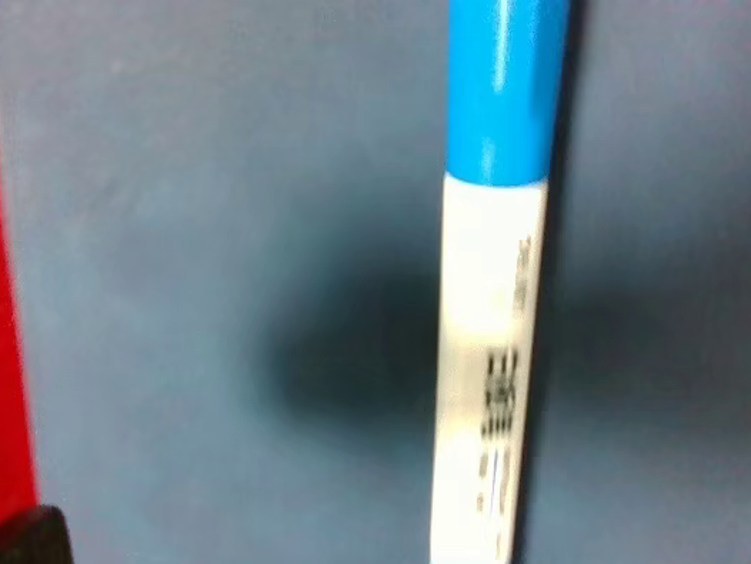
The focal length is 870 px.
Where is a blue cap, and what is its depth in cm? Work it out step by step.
Pixel: (506, 49)
Opposite edges: (449, 92), (557, 93)
Size in the image = sqrt((557 - 449)^2 + (93 - 92)^2) = 108 px
True size ≈ 1.5 cm
Depth = focal length * true size / size in the image = 870 * 1.5 / 108 = 12.1 cm
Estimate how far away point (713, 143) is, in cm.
13.3
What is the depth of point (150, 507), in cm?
18.4
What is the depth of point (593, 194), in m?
0.139
